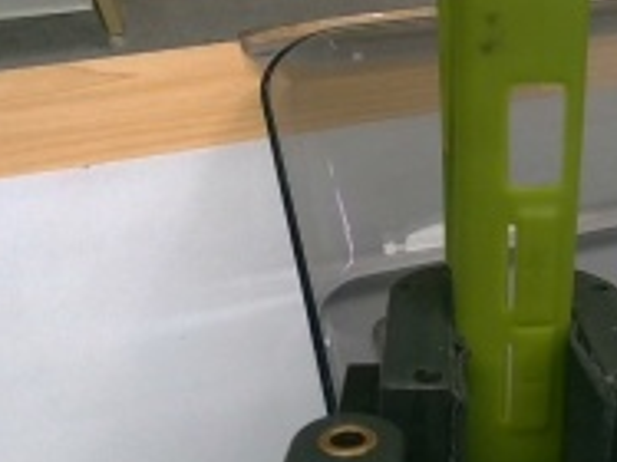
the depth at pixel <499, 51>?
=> 81 millimetres
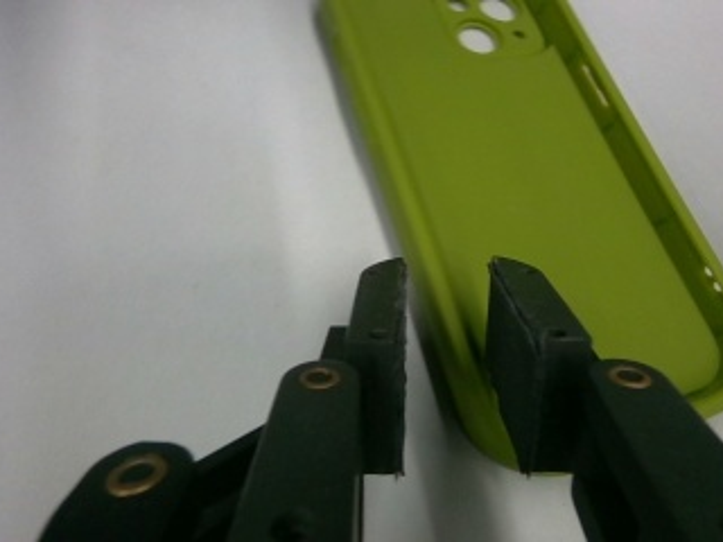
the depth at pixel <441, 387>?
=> 111 millimetres
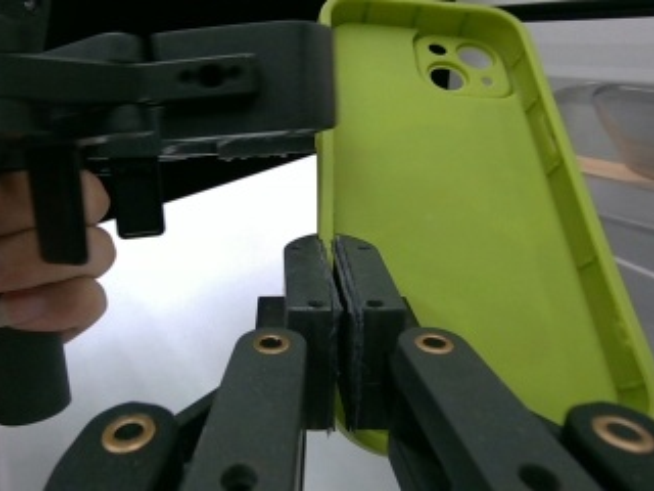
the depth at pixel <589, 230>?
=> 164 millimetres
